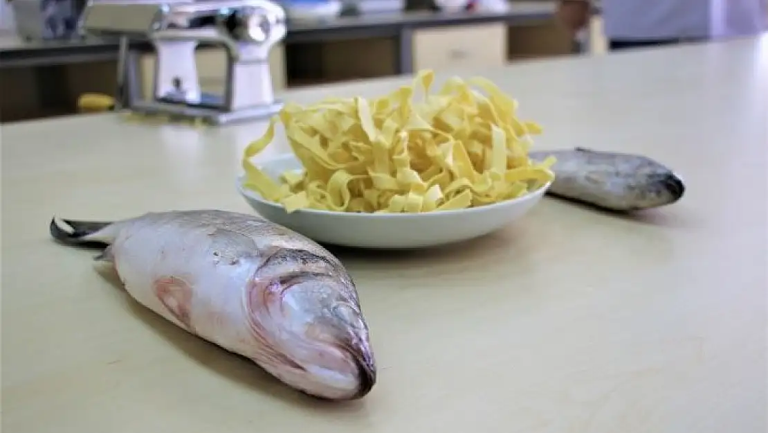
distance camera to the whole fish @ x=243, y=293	761 mm
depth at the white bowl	901 mm
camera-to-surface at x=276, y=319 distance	741 mm
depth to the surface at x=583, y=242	981 mm
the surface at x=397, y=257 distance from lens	954 mm
